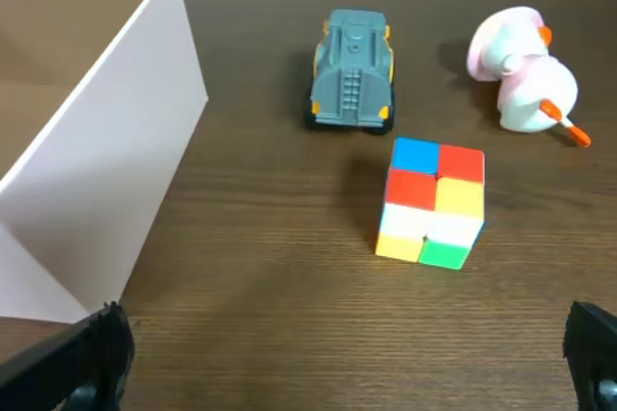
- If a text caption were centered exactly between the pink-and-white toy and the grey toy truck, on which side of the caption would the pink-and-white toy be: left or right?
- Right
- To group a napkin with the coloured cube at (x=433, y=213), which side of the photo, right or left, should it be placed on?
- Right
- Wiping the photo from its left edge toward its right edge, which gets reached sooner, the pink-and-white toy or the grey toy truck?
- The grey toy truck
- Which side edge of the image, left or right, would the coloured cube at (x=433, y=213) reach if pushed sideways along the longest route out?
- Left
